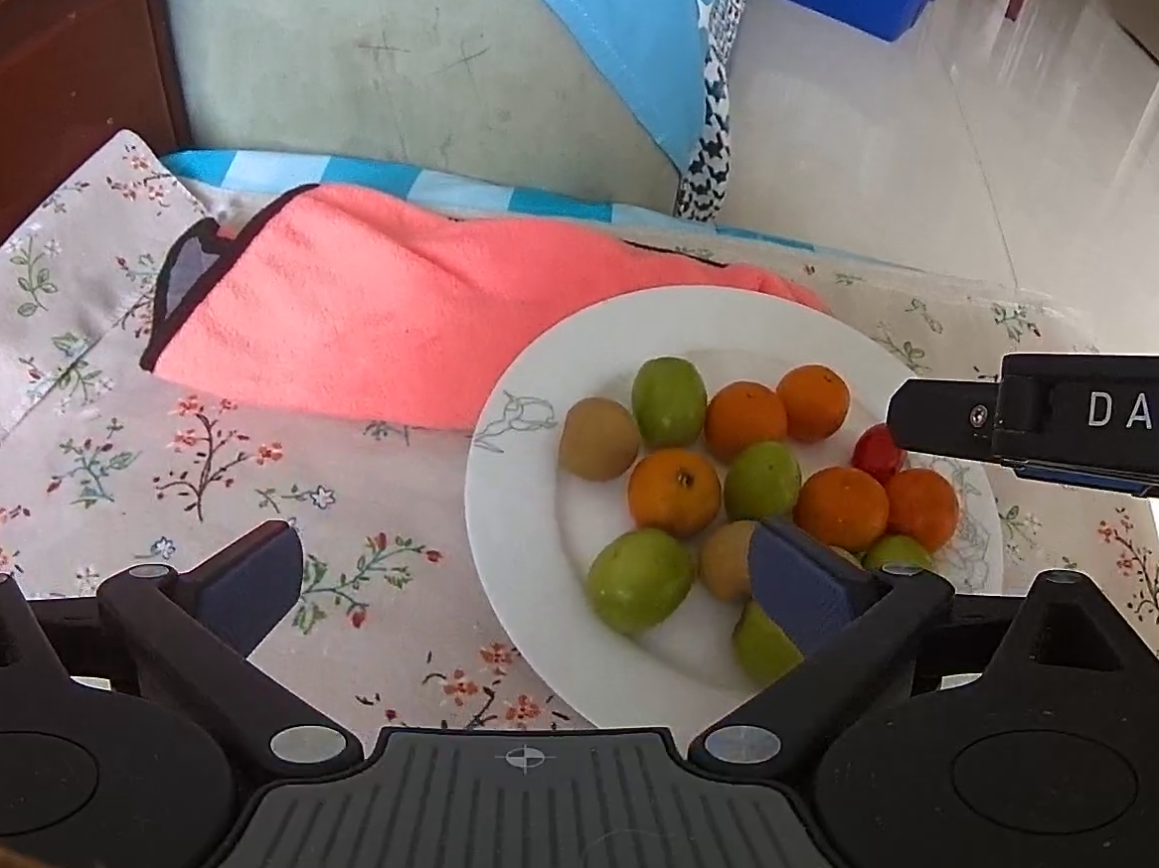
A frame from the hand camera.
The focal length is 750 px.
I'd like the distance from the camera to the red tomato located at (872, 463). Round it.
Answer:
0.26 meters
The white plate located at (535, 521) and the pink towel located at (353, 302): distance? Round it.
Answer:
0.12 meters
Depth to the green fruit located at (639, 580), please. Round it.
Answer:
0.21 meters
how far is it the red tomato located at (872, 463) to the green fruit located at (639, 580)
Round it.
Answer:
0.11 meters
